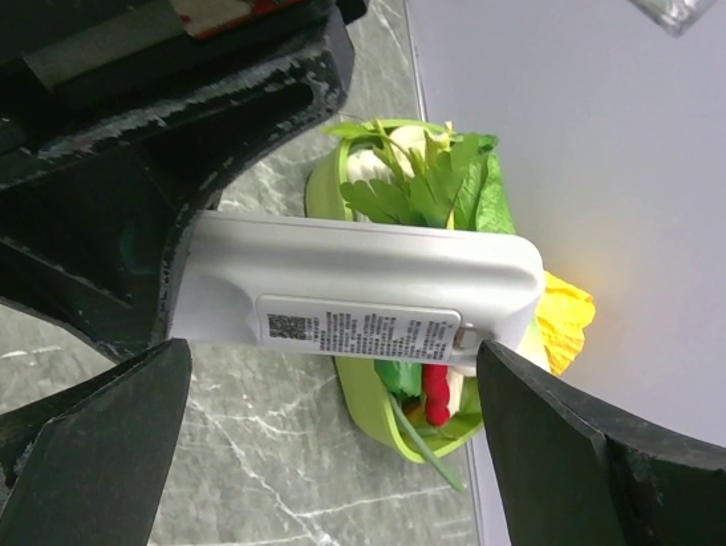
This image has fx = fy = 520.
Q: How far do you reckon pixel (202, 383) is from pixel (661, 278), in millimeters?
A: approx 492 millimeters
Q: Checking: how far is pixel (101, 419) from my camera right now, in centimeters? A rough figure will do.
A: I'd say 10 centimeters.
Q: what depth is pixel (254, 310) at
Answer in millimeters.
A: Roughly 143 millimeters.
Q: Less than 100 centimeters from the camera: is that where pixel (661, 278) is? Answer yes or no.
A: Yes
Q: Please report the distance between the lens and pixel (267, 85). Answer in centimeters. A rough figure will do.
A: Its depth is about 7 centimeters.
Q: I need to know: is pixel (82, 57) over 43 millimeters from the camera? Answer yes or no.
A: Yes
